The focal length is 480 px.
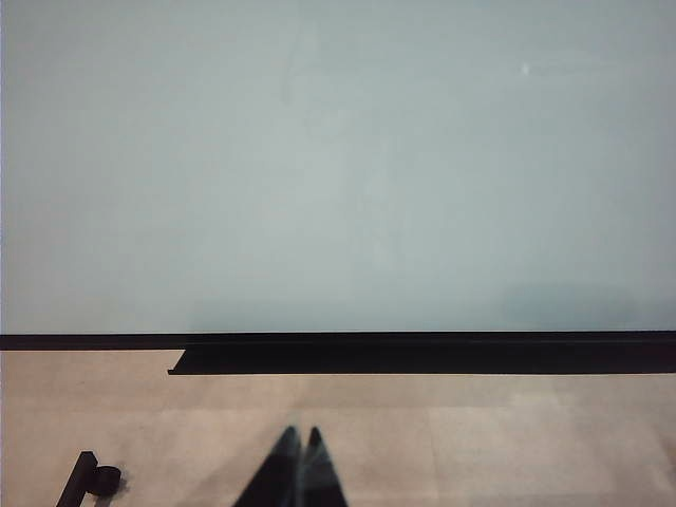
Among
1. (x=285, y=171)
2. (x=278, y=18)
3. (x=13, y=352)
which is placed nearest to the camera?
(x=278, y=18)

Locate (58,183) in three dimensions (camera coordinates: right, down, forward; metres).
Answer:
(-0.313, -0.078, 0.523)

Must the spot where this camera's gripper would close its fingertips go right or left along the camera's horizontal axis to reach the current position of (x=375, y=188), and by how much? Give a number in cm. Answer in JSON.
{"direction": "right", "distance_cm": 4.0}

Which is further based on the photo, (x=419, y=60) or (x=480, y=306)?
(x=480, y=306)

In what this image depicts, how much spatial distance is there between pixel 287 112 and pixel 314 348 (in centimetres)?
27.4

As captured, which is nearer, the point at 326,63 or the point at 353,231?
the point at 326,63

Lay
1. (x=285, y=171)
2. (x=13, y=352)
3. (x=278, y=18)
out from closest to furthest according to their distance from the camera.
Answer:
(x=278, y=18) → (x=285, y=171) → (x=13, y=352)

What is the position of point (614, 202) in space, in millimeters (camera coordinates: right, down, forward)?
(282, -56, 509)

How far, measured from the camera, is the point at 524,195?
510 millimetres

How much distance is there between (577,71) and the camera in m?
0.446

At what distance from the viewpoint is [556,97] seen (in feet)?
1.505

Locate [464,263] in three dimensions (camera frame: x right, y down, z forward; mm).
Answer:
(136, 10, 555)

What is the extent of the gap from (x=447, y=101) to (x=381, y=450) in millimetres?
340

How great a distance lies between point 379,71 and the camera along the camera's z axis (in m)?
0.452

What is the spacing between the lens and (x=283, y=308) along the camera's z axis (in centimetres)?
59.9

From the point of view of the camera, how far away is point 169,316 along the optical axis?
610 millimetres

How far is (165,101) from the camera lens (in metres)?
0.474

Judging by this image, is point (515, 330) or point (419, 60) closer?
point (419, 60)

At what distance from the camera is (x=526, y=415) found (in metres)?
0.483

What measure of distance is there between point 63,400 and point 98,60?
0.359 m

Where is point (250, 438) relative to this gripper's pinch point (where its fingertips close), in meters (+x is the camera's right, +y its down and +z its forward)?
(-0.086, 0.144, 0.381)

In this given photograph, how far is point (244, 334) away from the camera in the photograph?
60.0 cm

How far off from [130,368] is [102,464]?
12.5cm

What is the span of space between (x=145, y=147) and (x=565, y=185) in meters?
0.438

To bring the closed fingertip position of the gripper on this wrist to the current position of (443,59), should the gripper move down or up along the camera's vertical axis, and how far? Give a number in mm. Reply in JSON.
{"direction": "up", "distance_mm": 219}

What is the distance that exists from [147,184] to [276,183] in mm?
140

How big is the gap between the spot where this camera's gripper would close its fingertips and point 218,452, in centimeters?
41.6
